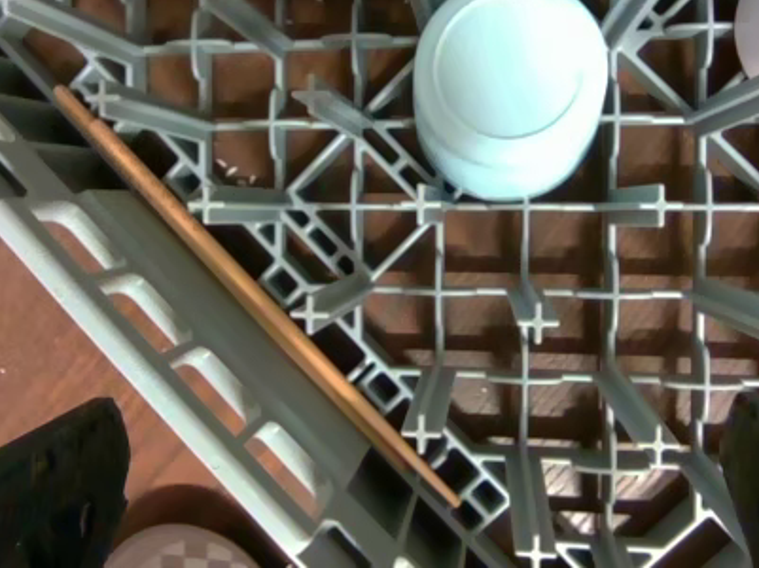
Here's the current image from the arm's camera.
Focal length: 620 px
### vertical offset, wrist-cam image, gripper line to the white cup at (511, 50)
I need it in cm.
4.3 centimetres up

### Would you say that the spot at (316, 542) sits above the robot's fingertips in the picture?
no

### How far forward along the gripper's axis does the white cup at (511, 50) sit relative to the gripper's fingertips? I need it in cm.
approx. 11.1 centimetres

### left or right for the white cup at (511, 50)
right

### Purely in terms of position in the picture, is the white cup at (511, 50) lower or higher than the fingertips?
higher

